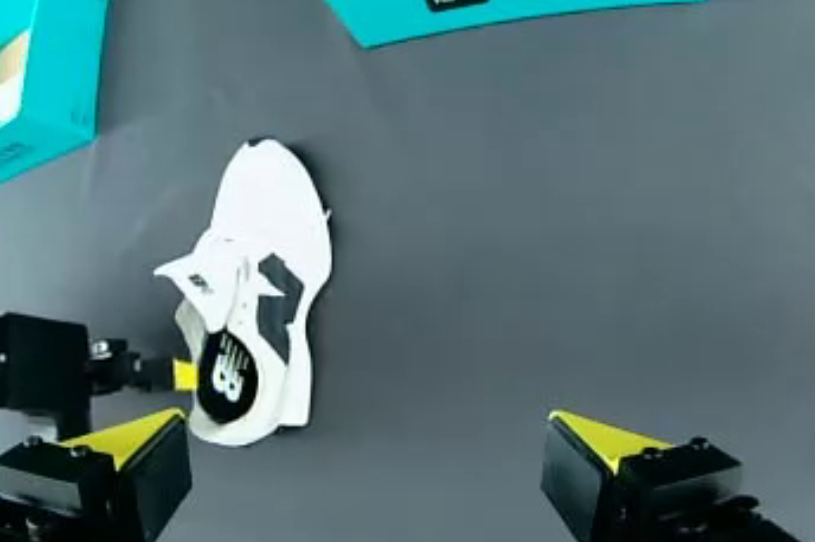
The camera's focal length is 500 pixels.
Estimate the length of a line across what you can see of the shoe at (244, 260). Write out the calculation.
Physical size ≈ 24.7 cm
Edge pixels: (225, 169), (280, 424)
Size in the image = √((280 − 225)² + (424 − 169)²) = 261 px
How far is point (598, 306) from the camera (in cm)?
40.1
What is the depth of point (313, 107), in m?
0.501
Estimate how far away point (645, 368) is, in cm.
38.2
